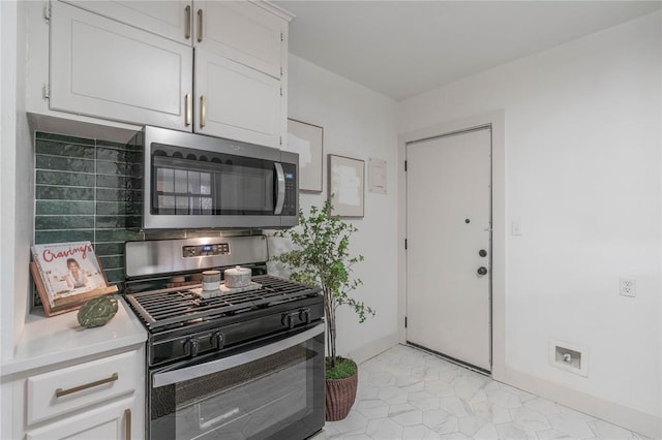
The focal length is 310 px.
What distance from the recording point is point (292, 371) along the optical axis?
1515 millimetres

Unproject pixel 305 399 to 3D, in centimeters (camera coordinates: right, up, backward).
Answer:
(-13, -90, -158)

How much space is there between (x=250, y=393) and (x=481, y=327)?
2.01 metres

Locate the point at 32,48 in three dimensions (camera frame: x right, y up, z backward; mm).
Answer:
(-1048, 605, -1099)

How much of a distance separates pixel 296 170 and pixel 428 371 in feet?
6.62

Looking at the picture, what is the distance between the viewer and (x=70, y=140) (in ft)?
4.72

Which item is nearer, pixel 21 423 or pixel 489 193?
pixel 21 423

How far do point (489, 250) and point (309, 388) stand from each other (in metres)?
1.79

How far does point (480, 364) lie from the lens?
8.48 feet

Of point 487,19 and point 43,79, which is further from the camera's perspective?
point 487,19

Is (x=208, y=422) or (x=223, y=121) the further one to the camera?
(x=223, y=121)

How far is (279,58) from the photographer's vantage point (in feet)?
5.84

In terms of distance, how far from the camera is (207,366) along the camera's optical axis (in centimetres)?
118

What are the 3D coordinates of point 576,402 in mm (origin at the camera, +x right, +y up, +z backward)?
(1640, -1219, -2088)

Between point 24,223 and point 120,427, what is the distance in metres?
0.82

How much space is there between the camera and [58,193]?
4.62ft

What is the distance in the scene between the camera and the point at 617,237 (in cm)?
196

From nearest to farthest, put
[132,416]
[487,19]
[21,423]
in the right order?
[21,423] < [132,416] < [487,19]

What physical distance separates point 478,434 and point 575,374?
2.82 ft

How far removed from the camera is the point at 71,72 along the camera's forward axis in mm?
1166

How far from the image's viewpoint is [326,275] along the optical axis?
1944 millimetres

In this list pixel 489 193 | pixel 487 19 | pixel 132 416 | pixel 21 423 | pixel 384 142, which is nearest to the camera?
pixel 21 423

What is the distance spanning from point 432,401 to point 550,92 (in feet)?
7.63
